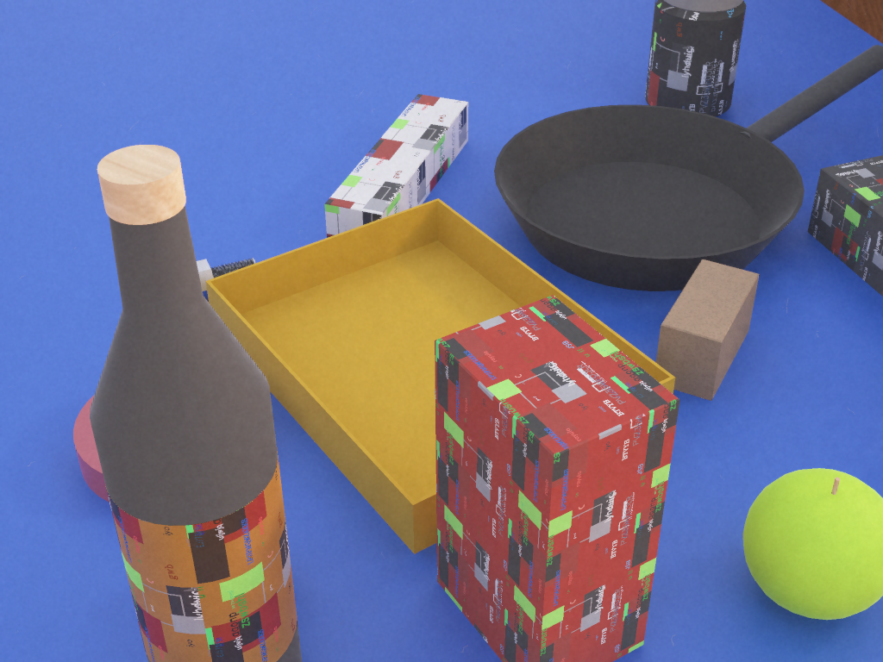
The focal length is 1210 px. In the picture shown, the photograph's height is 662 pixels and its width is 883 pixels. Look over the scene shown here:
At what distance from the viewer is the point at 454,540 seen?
2.084 ft

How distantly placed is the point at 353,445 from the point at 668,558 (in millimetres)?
193

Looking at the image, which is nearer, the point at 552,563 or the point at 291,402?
the point at 552,563

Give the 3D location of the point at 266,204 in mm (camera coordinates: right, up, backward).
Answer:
(-145, 105, -1002)

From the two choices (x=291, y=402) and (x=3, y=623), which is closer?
(x=3, y=623)

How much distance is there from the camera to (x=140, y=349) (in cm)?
47.5

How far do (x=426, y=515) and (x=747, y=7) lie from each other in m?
0.87

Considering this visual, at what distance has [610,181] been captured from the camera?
3.350ft

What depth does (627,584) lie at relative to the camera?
59.8cm

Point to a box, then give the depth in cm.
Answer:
[706, 327], 78.0 cm

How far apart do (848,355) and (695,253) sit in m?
0.15

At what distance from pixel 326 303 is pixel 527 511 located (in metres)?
0.37

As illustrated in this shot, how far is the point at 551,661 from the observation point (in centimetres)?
59.7

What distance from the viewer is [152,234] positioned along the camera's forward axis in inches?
17.66

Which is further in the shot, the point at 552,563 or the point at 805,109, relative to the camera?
the point at 805,109

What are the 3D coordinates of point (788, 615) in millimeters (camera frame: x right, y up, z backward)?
(189, -154, -657)

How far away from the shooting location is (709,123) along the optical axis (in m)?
1.03

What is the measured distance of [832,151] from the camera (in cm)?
106.9
